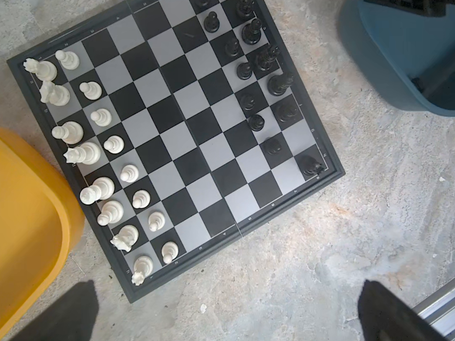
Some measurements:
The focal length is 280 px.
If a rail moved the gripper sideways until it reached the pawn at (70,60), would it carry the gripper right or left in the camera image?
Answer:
Left
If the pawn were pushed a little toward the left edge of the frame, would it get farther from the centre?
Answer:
Yes
